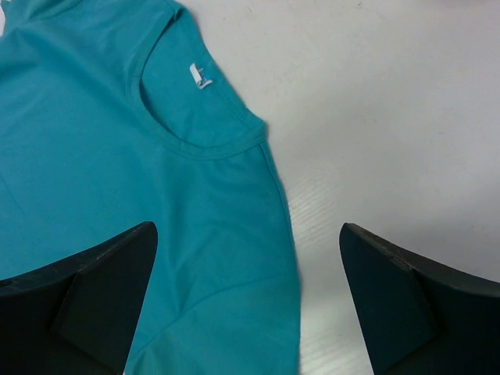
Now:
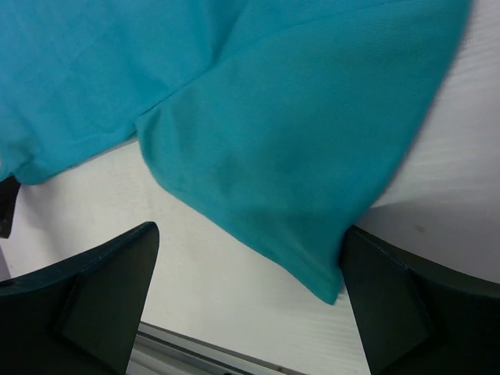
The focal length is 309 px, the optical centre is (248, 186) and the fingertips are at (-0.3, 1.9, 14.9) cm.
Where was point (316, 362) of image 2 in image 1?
out of view
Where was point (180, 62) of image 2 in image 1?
[156, 317]
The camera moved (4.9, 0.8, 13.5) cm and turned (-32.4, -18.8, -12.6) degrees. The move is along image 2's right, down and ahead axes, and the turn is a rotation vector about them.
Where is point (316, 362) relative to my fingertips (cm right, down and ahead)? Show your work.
Same point in image 1: out of view, so can't triangulate
Depth by eye ≈ 17.6 cm
Right of the camera ≈ 3.9 cm
Down from the camera ≈ 10.2 cm
From the fingertips = (right, down, depth) - fingertips = (3.9, 10.2, 17.6) - (-0.3, 1.9, 14.9) = (4.2, 8.3, 2.7) cm
If I closed now, would that point be between the fingertips? no
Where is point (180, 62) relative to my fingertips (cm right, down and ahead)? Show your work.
Same point in image 1: (156, 317)
Lens distortion: small
Corrected for the turn = (156, 317) rotated by (32.4, 18.8, 12.6) degrees = (259, 123)
Parallax in x = 259 - 180 = 79 px
Pixels from centre = 259 - 248 = 11 px
Depth = (focal length * move right - pixels from centre * move ahead) / parallax = (309 * 4.9 - 11 * 13.5) / 79 = (1514.1 - 148.5) / 79 = 1365.6 / 79 = 17.3 cm
Right of the camera = (x - centre x) * depth / focal length = (180 - 248) * 17.3 / 309 = -3.8 cm
Down from the camera = (y - centre y) * depth / focal length = (62 - 186) * 17.3 / 309 = -6.9 cm
From the fingertips = (right, down, depth) - fingertips = (-3.8, -6.9, 17.3) - (-0.3, 1.9, 14.9) = (-3.5, -8.8, 2.4) cm
If I closed now, would that point be between the fingertips? no
